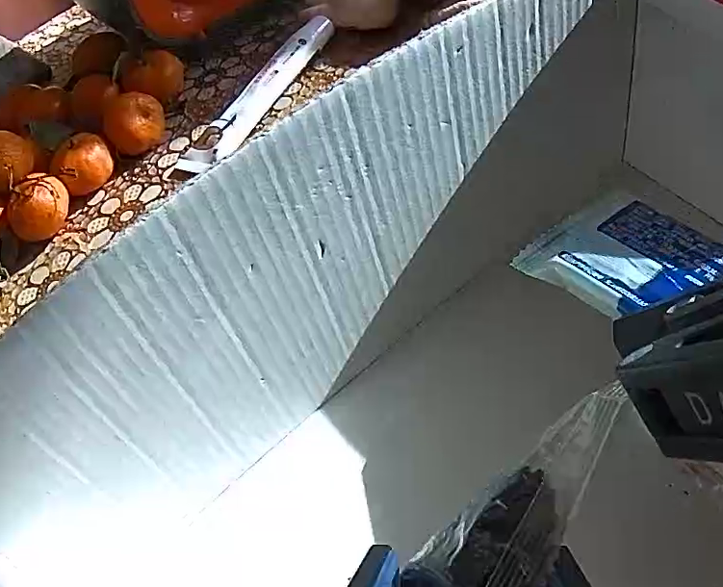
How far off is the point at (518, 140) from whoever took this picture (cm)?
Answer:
Approximately 23.7 cm.
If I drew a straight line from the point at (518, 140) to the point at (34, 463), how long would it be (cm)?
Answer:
Approximately 18.0 cm.
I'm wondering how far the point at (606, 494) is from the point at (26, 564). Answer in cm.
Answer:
Approximately 17.5 cm.
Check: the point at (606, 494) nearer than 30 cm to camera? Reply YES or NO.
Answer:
YES.
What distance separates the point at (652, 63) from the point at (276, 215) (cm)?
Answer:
Approximately 15.4 cm.
